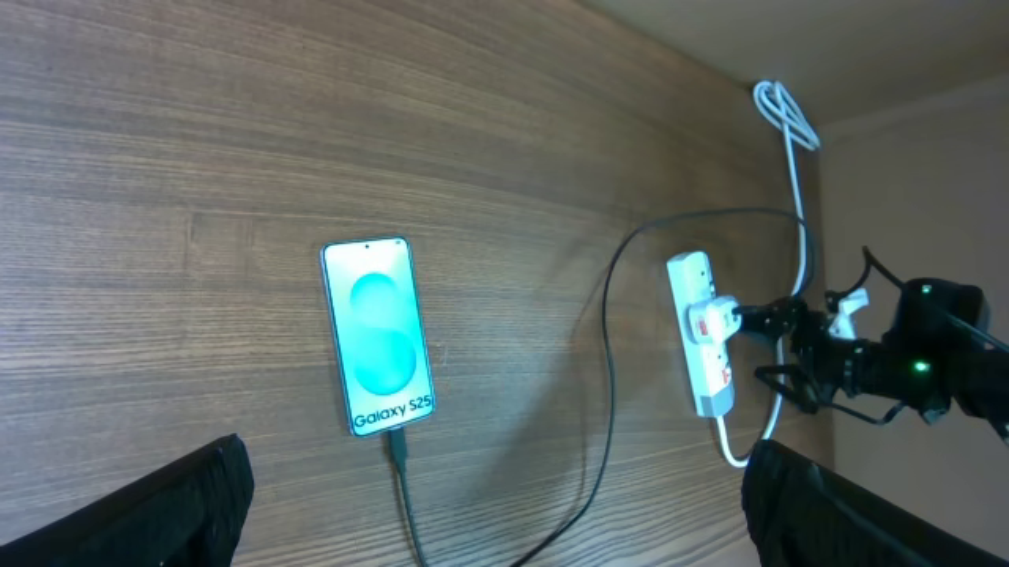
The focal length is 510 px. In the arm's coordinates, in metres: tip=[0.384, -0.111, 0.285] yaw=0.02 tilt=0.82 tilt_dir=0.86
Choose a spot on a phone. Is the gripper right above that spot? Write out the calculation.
Phone: at (366, 265)
Going straight down, the gripper lands at: (241, 376)
Offset right in the picture: about 0.079 m
Offset up in the picture: about 0.081 m
Picture right, in the arm's axes = (cos(yaw), sin(yaw)) = (cos(0.02), sin(0.02)) = (1.000, 0.020)
Picture up, in the arm's axes = (-sin(yaw), cos(yaw)) = (-0.020, 1.000)
Move = offset right * picture right + offset up * picture up = 0.079 * (1.000, 0.020) + 0.081 * (-0.020, 1.000) = (0.077, 0.083) m
Target = tip + move = (0.384, -0.111) + (0.077, 0.083) = (0.461, -0.028) m
Distance to move = sqrt(0.077^2 + 0.083^2) = 0.113 m
Lined up (within 0.02 m)? 0.113 >= 0.02, so no
